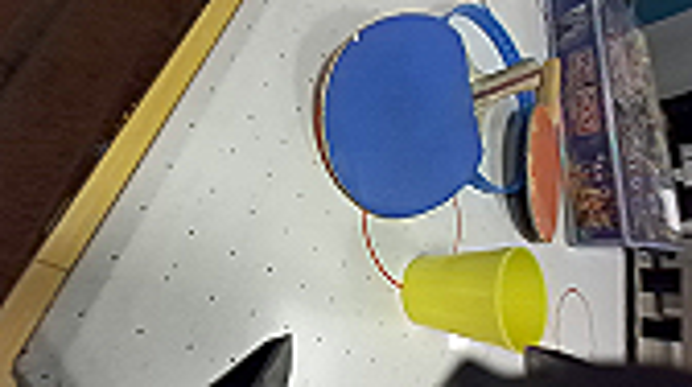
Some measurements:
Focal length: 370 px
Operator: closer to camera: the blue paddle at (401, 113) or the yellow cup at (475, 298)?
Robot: The yellow cup.
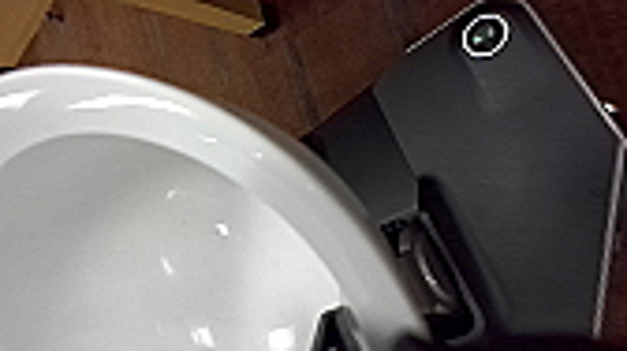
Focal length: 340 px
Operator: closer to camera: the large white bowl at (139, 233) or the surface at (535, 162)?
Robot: The large white bowl at (139, 233).
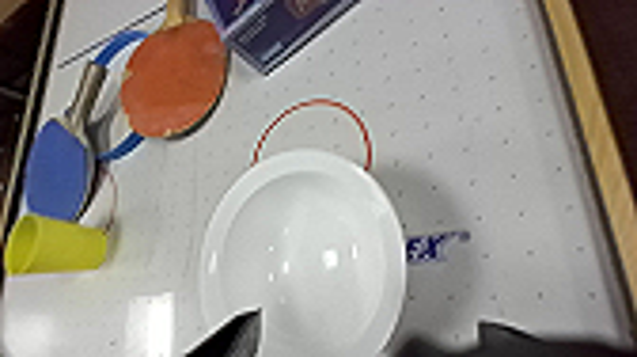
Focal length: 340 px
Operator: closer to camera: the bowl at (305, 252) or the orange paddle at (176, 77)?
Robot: The bowl.
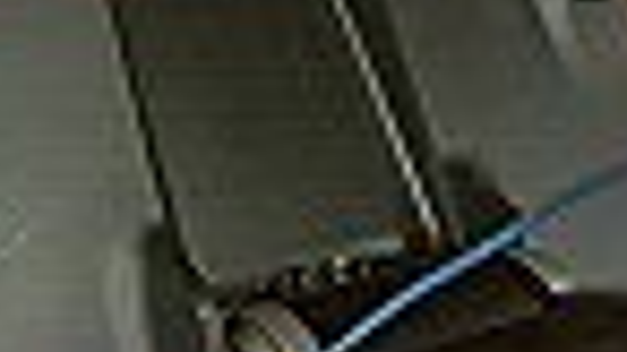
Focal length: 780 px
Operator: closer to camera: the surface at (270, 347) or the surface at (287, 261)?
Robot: The surface at (270, 347).
